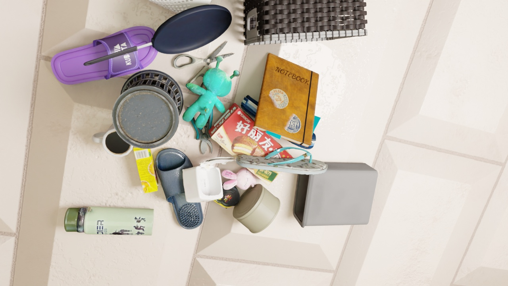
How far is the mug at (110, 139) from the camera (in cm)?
94.9
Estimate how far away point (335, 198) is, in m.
1.077
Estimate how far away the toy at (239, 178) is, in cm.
106.8
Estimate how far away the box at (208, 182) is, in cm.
99.3
